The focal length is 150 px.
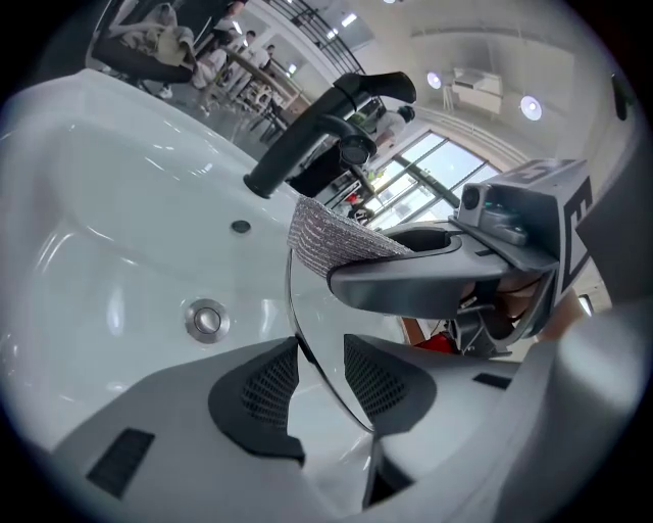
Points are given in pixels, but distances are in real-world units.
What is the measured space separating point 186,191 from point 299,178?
216.5 cm

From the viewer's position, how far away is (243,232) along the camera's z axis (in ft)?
0.53

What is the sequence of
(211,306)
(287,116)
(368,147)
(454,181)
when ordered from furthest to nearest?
(454,181) > (287,116) > (211,306) > (368,147)

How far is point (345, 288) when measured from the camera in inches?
3.52

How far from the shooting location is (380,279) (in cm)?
7.6

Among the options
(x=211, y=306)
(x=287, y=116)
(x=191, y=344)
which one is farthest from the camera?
(x=287, y=116)

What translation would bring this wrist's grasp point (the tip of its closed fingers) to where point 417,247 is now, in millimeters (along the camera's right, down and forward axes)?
(70, -62, 5)

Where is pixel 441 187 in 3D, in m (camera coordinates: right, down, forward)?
(3.228, -1.932, 3.365)

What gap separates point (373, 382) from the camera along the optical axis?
6.5cm

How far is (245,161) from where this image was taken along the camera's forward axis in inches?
7.17

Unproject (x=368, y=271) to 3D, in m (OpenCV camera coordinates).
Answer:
(0.026, 0.007, 0.083)

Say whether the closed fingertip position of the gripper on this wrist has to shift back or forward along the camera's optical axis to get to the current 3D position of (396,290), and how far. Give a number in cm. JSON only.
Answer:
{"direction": "back", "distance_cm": 3.6}

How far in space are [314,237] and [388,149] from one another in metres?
6.24

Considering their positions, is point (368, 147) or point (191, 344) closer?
point (368, 147)

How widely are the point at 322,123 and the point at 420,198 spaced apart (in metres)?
4.76

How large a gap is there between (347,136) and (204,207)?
143mm

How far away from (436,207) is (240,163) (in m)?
4.59

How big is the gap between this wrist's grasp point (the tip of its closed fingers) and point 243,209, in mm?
149

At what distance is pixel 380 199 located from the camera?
4.49 metres

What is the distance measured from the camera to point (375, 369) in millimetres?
64

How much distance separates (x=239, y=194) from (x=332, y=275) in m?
0.14

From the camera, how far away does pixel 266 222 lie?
0.580 feet

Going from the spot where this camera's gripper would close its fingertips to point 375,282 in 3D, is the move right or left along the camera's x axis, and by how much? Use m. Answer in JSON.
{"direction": "right", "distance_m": 0.020}

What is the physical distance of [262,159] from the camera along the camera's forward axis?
158 mm

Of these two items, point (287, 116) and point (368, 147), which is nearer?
point (368, 147)

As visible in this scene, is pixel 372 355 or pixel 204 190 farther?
pixel 204 190

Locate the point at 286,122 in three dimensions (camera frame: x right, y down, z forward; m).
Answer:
(-0.554, -2.077, 1.859)
